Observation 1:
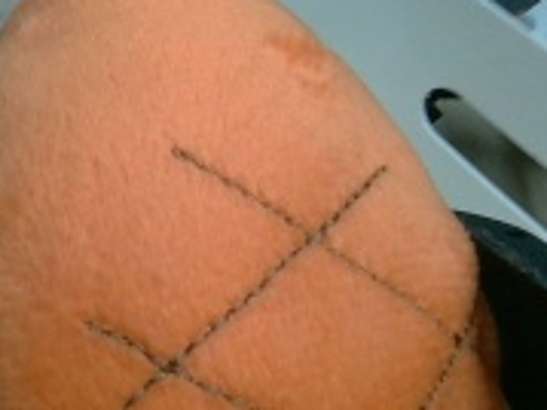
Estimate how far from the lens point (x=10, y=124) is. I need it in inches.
Depth: 2.8 inches.

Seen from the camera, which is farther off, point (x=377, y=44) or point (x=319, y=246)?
Point (x=377, y=44), it's more distant.

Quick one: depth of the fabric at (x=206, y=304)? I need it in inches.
Roughly 2.6 inches.

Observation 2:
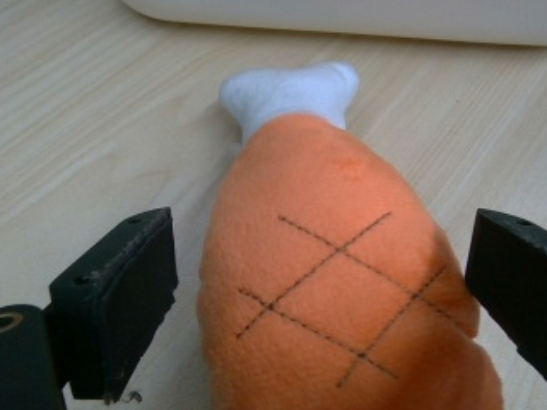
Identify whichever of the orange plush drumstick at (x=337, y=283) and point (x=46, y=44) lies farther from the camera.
I think point (x=46, y=44).

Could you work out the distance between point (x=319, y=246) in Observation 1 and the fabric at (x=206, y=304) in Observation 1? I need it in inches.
I get 0.6 inches.

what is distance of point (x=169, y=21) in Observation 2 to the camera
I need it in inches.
It's 7.2 inches away.

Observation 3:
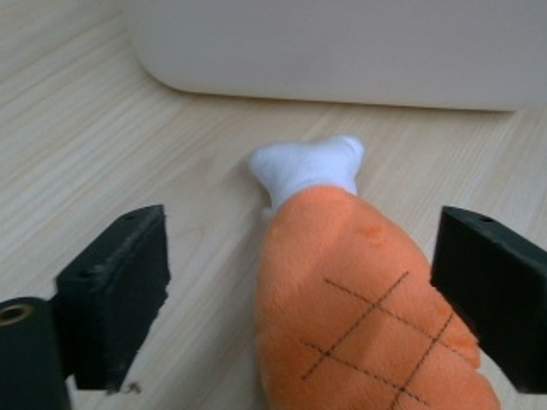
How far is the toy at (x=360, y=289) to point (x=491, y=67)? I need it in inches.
Looks like 5.5 inches.

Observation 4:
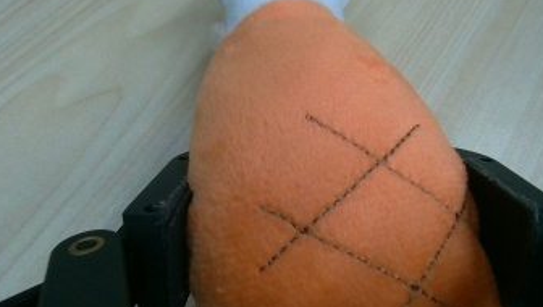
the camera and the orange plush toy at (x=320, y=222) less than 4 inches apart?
yes

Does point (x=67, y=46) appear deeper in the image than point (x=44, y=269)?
yes

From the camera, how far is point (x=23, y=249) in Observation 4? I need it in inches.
Depth: 4.5 inches.

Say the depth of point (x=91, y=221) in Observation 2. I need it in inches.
It's 5.6 inches away.

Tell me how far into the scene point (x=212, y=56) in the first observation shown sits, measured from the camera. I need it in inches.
The camera is 3.0 inches from point (x=212, y=56) in the first observation shown.

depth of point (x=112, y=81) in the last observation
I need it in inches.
Roughly 5.2 inches from the viewpoint.

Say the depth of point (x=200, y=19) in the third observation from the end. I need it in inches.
The depth is 6.7 inches.

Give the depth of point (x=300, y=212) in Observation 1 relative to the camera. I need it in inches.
That's 2.8 inches.

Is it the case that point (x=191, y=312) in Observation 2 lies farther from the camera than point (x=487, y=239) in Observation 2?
yes

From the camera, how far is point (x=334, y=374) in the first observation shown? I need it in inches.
Approximately 2.7 inches.

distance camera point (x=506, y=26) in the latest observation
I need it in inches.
5.7 inches, roughly.

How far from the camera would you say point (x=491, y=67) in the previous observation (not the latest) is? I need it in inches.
That's 7.3 inches.

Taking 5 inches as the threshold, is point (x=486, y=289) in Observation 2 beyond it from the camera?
no

